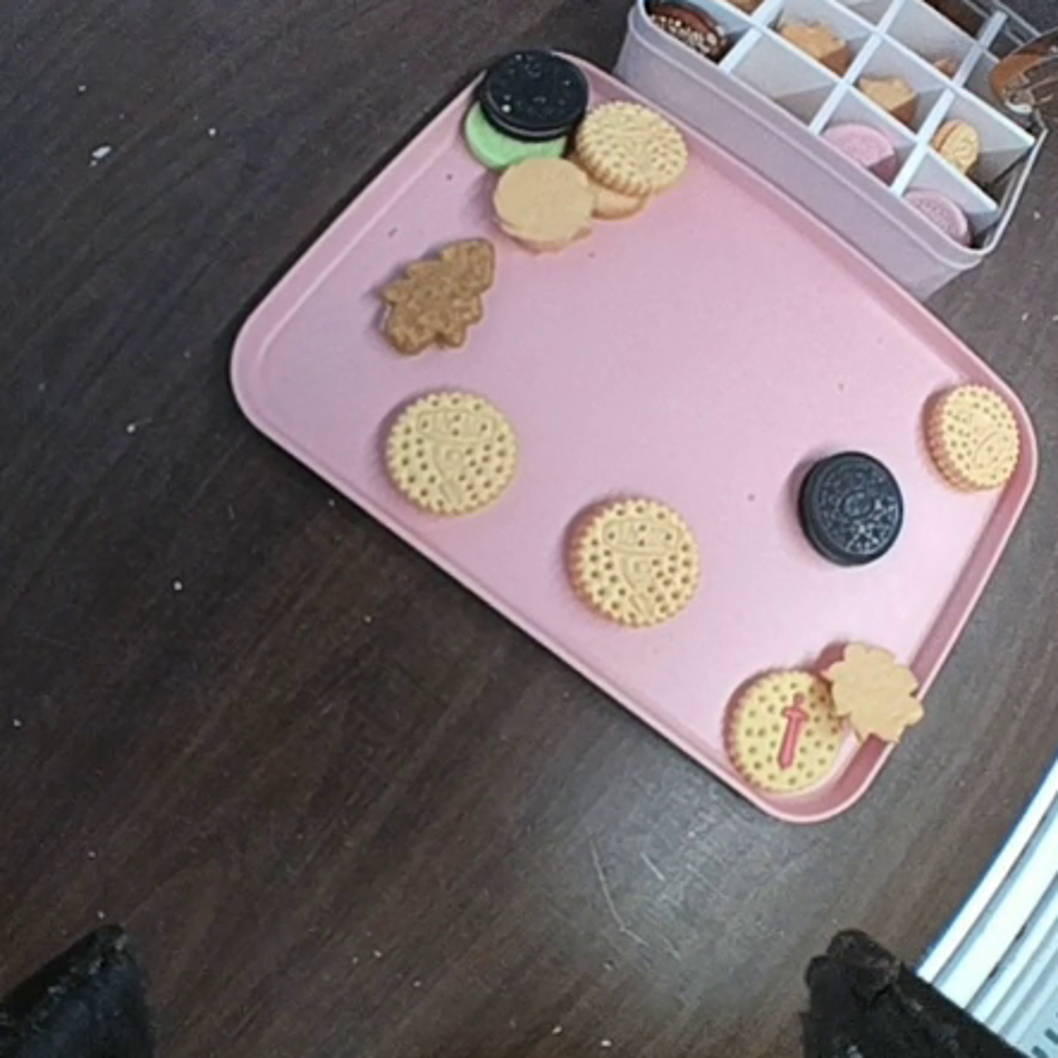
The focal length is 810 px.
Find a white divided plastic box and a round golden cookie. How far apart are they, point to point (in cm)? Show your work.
White divided plastic box: pixel (786, 91), depth ~ 29.2 cm
Round golden cookie: pixel (452, 450), depth ~ 29.4 cm
Gap across the image ~ 22.1 cm
Depth gap = 29.4 - 29.2 = 0.2 cm
Distance = sqrt(gap across the image**2 + depth gap**2) = sqrt(22.1**2 + 0.2**2) = 22.1 cm
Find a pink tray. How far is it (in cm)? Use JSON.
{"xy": [712, 345], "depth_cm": 31.1}
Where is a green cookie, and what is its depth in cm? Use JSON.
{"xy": [500, 151], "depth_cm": 30.8}
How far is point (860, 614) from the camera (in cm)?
30.3
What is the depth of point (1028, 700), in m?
0.306
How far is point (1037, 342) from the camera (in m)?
0.322
